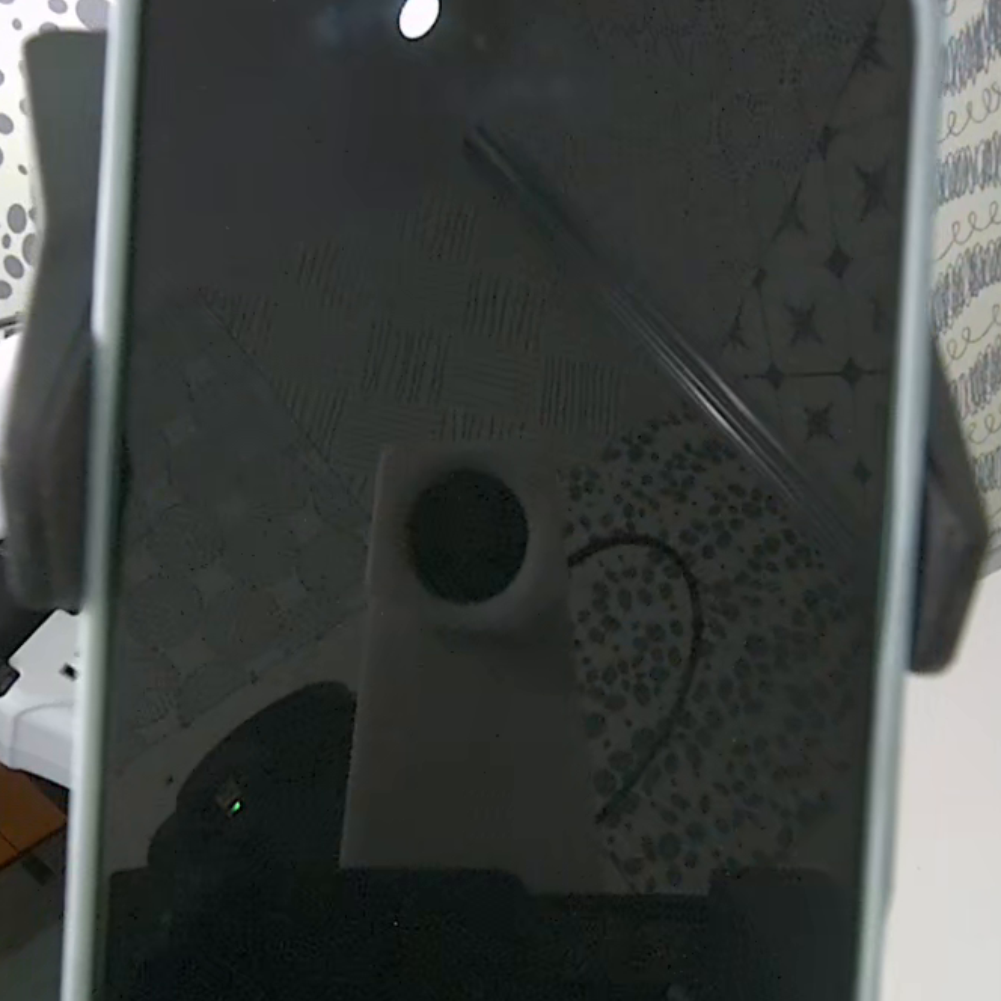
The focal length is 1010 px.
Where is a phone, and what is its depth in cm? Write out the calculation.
Pixel: (520, 122)
Edge pixels: (87, 654), (897, 697)
Size in pixels = √((897 - 87)² + (697 - 654)²) = 811 px
Real size ≈ 6.7 cm
Depth = focal length · real size / size in pixels = 1010 · 6.7 / 811 = 8.3 cm
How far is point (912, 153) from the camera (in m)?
0.085
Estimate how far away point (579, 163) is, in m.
0.085
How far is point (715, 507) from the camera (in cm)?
8.5
